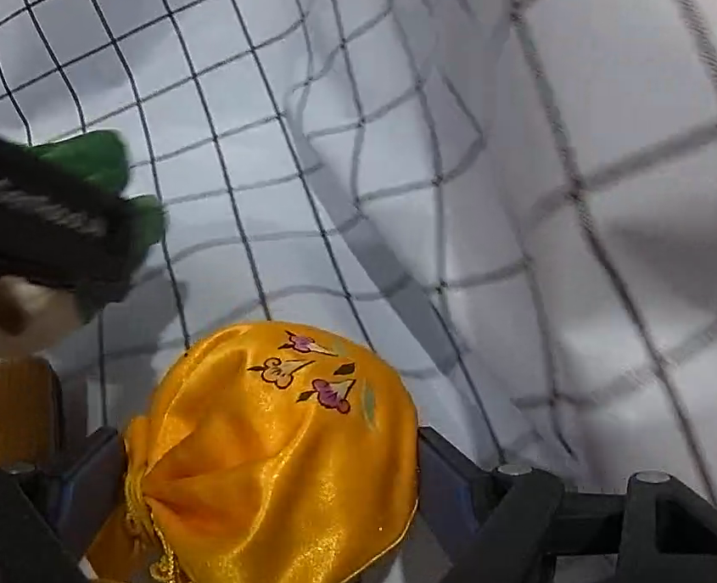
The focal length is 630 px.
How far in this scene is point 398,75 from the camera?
246mm

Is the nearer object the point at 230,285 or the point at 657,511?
the point at 657,511

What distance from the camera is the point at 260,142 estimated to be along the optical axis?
0.32 m

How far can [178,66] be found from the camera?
1.057ft

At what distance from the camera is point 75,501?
0.10m

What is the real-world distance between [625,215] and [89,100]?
0.996 feet

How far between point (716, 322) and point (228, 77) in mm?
275

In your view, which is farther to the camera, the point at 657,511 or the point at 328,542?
the point at 328,542

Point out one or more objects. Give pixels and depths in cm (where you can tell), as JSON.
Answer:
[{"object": "yellow satin drawstring pouch", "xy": [277, 474], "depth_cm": 11.5}, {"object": "plush toy", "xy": [83, 168]}, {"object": "checked cloth", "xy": [590, 151], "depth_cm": 12.1}]

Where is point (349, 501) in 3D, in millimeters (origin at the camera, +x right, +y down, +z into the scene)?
(-1, 40, 119)

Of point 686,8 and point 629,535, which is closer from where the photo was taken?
point 629,535

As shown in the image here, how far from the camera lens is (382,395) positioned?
0.13 m

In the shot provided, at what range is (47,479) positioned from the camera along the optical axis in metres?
0.09

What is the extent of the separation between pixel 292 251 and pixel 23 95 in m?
0.19

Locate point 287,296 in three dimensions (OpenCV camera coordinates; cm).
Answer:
(-2.7, 0.2, 24.4)

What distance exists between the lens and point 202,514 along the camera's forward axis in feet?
0.38

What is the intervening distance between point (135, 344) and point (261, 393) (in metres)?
0.13

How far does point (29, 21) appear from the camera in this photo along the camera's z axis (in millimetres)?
292
